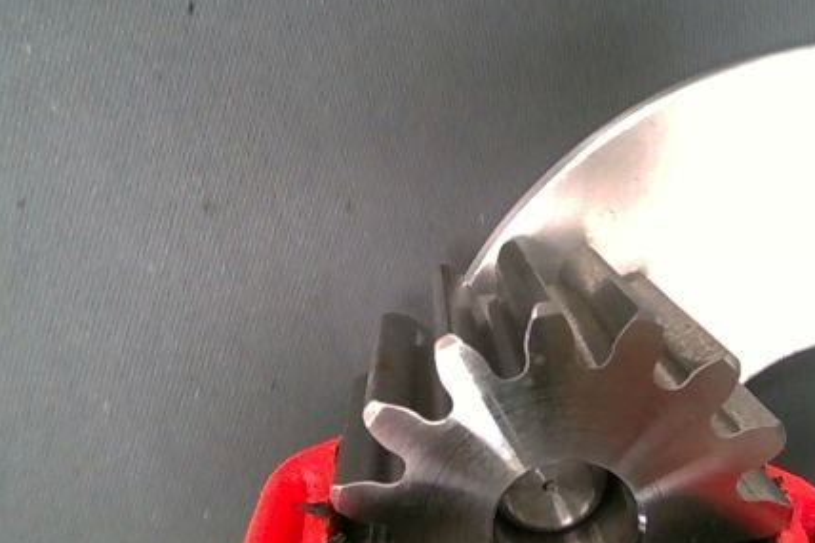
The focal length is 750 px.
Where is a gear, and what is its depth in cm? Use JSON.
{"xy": [579, 437], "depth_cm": 7.5}
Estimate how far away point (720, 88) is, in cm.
10.3
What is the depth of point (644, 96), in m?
0.112
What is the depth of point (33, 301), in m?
0.115
